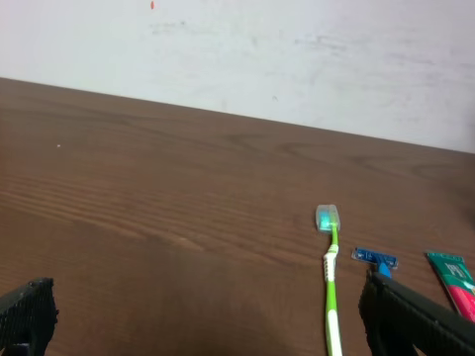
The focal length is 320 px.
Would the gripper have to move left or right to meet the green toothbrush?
Right
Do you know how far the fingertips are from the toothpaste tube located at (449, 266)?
334mm
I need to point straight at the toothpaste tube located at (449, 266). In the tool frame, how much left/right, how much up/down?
Right by 246mm and down by 145mm
